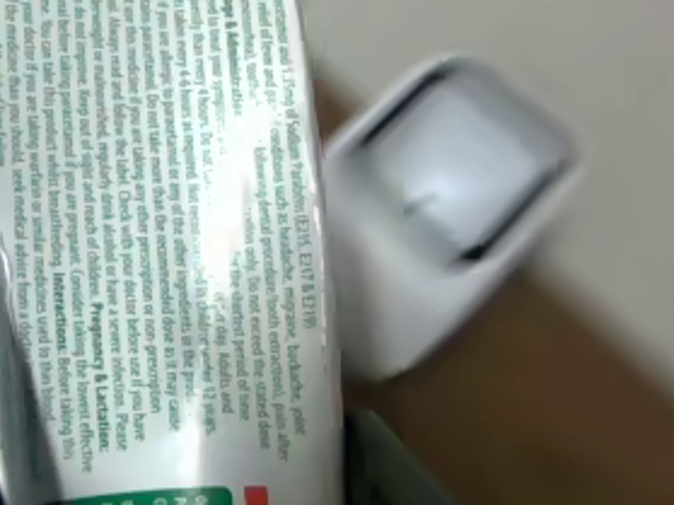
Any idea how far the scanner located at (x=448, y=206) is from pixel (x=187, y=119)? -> Roughly 0.26 m.
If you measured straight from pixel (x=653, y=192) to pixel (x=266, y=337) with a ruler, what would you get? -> Roughly 0.35 m.
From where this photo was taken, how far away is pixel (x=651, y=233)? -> Roughly 0.40 m.
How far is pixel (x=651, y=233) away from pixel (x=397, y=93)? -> Roughly 0.15 m.
